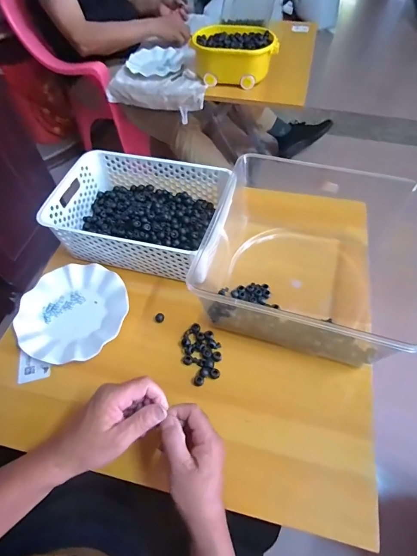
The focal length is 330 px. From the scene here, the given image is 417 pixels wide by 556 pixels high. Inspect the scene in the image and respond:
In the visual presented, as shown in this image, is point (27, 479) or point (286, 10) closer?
point (27, 479)

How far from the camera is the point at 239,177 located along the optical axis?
57.9 centimetres

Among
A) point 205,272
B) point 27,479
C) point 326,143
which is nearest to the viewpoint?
point 27,479

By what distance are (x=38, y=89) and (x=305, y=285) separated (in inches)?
57.15

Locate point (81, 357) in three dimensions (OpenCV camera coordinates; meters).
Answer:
(-0.196, 0.123, 0.508)

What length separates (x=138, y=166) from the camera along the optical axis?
646 millimetres

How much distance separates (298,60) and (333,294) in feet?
2.835

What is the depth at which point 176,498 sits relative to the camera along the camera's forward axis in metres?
0.352

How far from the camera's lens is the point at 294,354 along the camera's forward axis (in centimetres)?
53.6

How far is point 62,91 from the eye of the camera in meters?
1.483

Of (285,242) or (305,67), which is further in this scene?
(305,67)

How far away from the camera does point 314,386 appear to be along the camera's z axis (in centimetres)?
51.5

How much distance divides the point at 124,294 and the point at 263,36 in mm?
852

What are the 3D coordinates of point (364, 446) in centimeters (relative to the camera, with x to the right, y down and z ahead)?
(21.4, 23.2, 45.2)

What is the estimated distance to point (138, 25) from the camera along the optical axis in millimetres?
1082

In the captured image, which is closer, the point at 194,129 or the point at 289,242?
the point at 289,242

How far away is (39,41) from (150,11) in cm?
45.7

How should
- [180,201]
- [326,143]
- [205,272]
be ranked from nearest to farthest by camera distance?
[205,272]
[180,201]
[326,143]

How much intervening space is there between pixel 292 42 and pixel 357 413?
1.188 m

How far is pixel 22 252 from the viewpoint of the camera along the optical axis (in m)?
1.095

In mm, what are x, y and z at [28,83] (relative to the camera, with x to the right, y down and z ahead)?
(-736, -795, 1339)

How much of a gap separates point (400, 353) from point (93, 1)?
154.8 centimetres

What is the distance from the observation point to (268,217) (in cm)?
62.9
